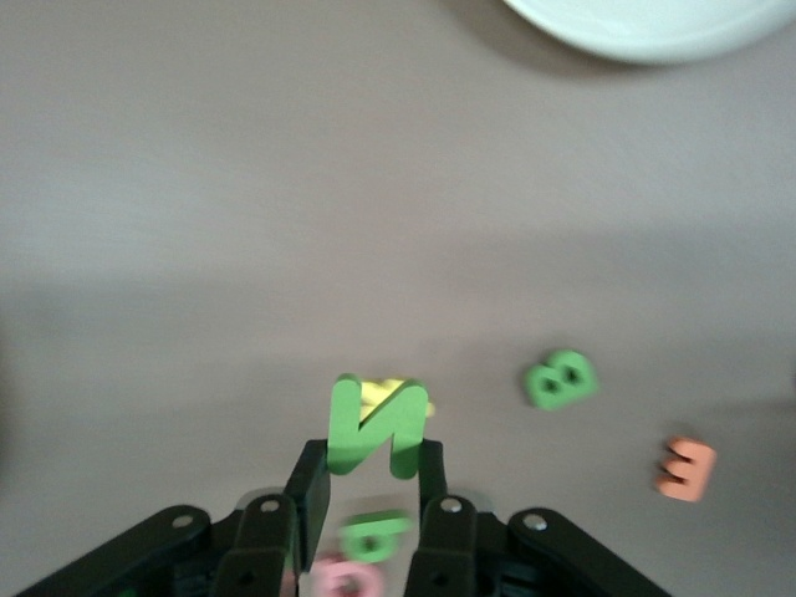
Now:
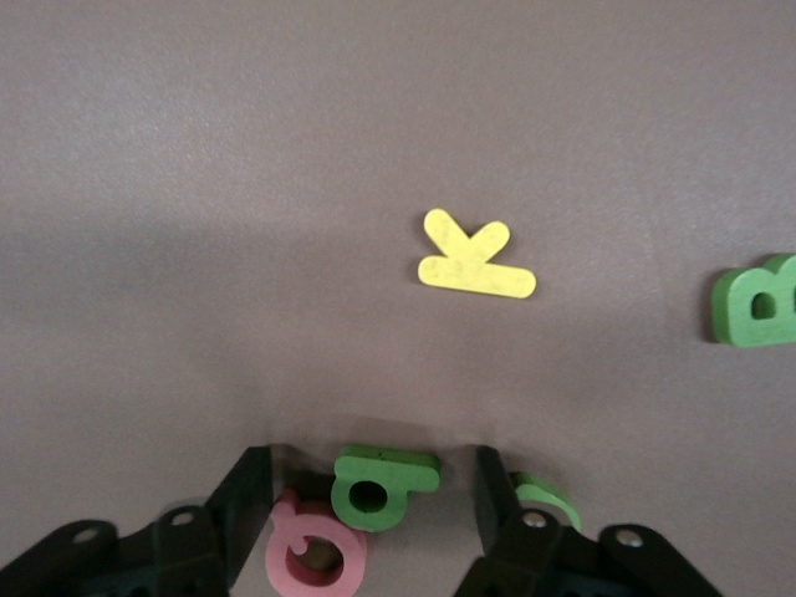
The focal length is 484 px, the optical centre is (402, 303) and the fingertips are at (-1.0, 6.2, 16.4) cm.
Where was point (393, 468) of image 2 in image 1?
[380, 525]
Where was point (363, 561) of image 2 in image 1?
[374, 583]
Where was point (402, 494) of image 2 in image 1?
[388, 538]
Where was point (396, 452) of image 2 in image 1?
[381, 514]
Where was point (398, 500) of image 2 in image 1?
[386, 542]
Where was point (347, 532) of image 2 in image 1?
[361, 569]
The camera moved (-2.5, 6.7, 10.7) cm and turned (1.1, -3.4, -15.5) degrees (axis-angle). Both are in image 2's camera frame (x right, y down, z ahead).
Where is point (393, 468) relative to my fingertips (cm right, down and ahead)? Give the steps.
Same point in image 1: (380, 525)
Lens distortion: small
With the camera's turn undone = (380, 525) rotated by (-1.1, 3.4, 15.5) degrees = (348, 525)
Shift in y = 525 − 468 = 57 px
Pixels from centre = 525 − 303 = 222 px
Depth = (focal length × move down − pixels from centre × move ahead) ÷ shift = (484 × 6.7 − 222 × 10.7) ÷ 57 = (3242.8 − 2375.4) ÷ 57 = 867.4 ÷ 57 = 15.2 cm
Right of the camera = (x − centre x) × depth ÷ focal length = (393 − 402) × 15.2 ÷ 484 = -0.3 cm
Down from the camera = (y − centre y) × depth ÷ focal length = (468 − 303) × 15.2 ÷ 484 = 5.2 cm
Offset = (right, down, depth) − fingertips = (-0.3, 5.2, 15.2) − (-1.0, 6.2, 16.4) = (0.7, -1.0, -1.2) cm
Between the fingers? maybe
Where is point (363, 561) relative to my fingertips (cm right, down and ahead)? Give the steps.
Same point in image 1: (374, 583)
Lens distortion: small, but the point shifts too little to triangulate reliably
Depth by eye ≈ 15.2 cm
Right of the camera = (x − centre x) × depth ÷ focal length = (363 − 402) × 15.2 ÷ 484 = -1.2 cm
Down from the camera = (y − centre y) × depth ÷ focal length = (561 − 303) × 15.2 ÷ 484 = 8.1 cm
Offset = (right, down, depth) − fingertips = (-1.2, 8.1, 15.2) − (-1.0, 6.2, 16.4) = (-0.2, 1.9, -1.2) cm
Between the fingers? no
